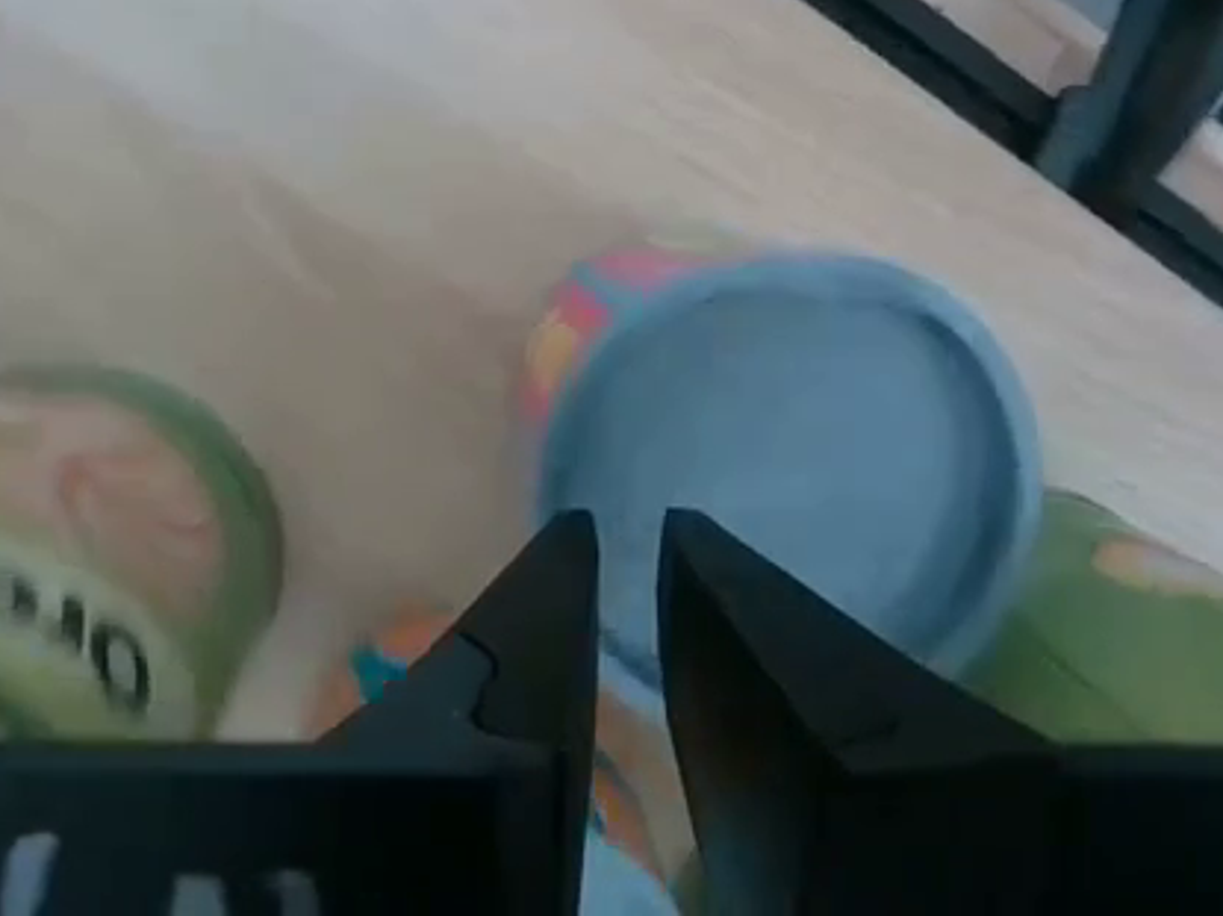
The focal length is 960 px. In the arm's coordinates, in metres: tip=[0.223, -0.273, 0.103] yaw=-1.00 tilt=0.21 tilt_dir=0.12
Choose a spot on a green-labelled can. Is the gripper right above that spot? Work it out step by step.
Green-labelled can: at (1144, 652)
Where the gripper would land: (601, 499)
Error right in the picture ≈ 0.074 m
Error up in the picture ≈ -0.020 m
Picture right, in the arm's axes = (cos(yaw), sin(yaw)) = (cos(-1.00), sin(-1.00)) = (0.540, -0.841)
Picture up, in the arm's axes = (-sin(yaw), cos(yaw)) = (0.841, 0.540)
Move = error right × picture right + error up × picture up = 0.074 × (0.540, -0.841) + (-0.020) × (0.841, 0.540) = (0.023, -0.073) m
Goal = tip + move = (0.223, -0.273) + (0.023, -0.073) = (0.246, -0.346) m
Distance to move = √(0.023² + (-0.073)²) = 0.077 m
Lined up (within 0.02 m)? 0.077 ≥ 0.02, so no
